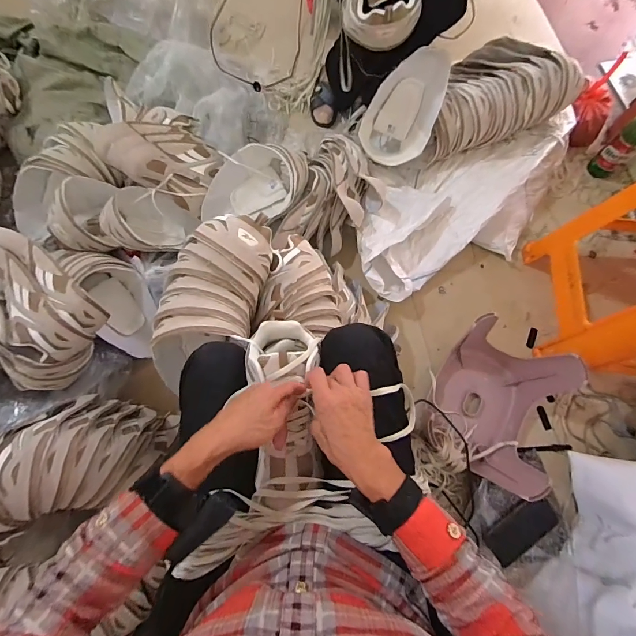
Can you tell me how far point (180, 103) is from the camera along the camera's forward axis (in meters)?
1.00

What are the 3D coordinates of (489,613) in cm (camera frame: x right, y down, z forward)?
(14.8, 25.6, 30.2)

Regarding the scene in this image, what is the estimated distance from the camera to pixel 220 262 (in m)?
0.59

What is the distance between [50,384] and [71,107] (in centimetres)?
81.2

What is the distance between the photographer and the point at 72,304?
2.148ft

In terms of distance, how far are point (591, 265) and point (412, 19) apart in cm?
81.0

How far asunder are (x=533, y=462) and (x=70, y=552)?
920mm

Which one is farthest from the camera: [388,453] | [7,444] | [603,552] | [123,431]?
[603,552]

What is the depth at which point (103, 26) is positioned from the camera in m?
1.07

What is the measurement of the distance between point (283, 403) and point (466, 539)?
228mm

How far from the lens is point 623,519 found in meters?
0.73

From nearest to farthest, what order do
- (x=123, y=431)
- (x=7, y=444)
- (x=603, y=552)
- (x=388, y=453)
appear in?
(x=388, y=453) → (x=7, y=444) → (x=123, y=431) → (x=603, y=552)

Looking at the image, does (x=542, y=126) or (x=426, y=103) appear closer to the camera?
(x=426, y=103)

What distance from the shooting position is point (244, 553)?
1.363 ft

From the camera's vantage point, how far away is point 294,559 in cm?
38.1

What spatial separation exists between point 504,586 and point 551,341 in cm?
73.5

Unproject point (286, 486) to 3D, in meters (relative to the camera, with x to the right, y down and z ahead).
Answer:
(-0.040, 0.216, 0.447)

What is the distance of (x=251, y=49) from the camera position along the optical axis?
4.094 ft

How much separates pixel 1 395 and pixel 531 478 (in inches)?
43.23

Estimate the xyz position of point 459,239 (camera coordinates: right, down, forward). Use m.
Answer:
(0.376, -0.208, 0.927)

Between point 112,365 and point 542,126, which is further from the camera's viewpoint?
point 542,126

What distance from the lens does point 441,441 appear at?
799 millimetres

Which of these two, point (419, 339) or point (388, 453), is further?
point (419, 339)
